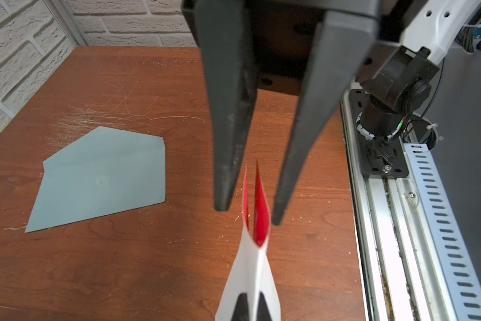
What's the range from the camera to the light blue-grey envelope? It's about 41.3 centimeters away.
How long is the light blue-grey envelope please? I'd put the light blue-grey envelope at 22.0 centimeters.
